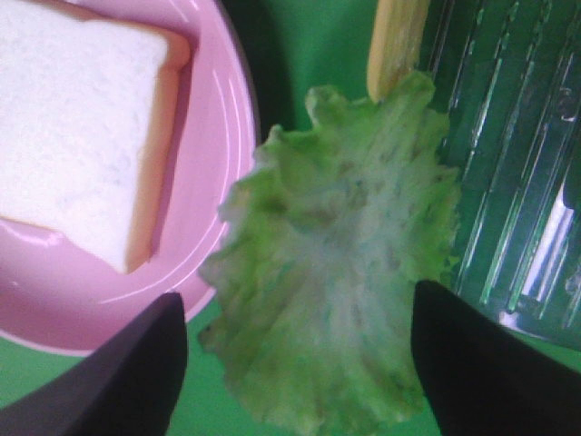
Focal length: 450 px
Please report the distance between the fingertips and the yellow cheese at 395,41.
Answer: roughly 7.9 centimetres
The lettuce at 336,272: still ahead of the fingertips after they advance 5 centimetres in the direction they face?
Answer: nope
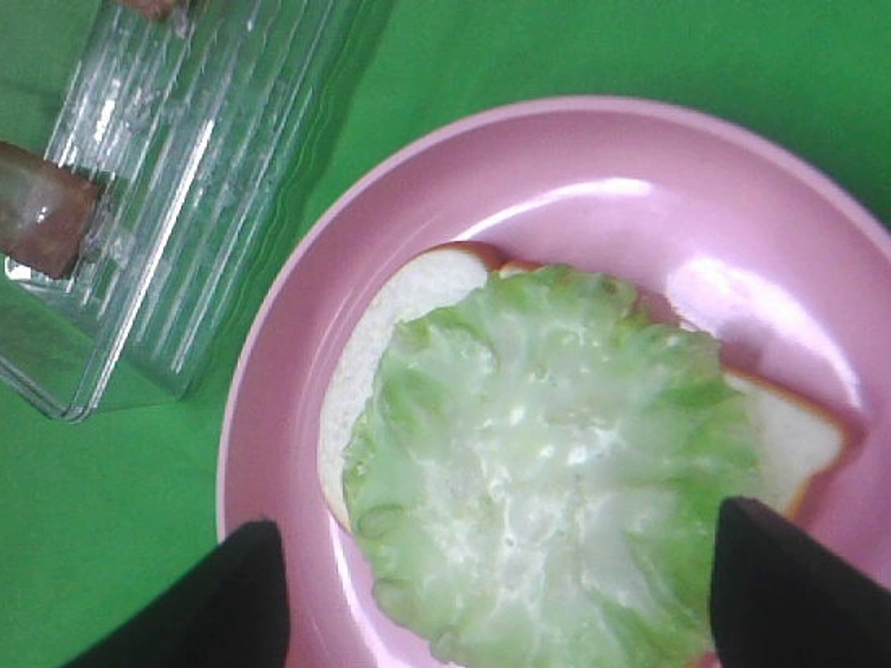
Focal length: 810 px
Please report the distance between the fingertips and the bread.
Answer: roughly 10.3 centimetres
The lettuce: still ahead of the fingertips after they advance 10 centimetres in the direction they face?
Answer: nope
